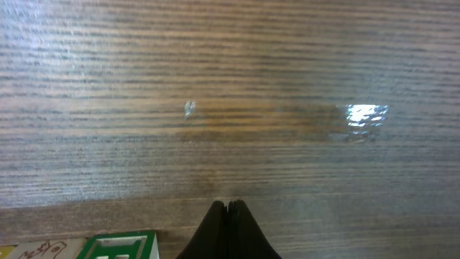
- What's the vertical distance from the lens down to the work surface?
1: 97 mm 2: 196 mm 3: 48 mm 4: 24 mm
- 1
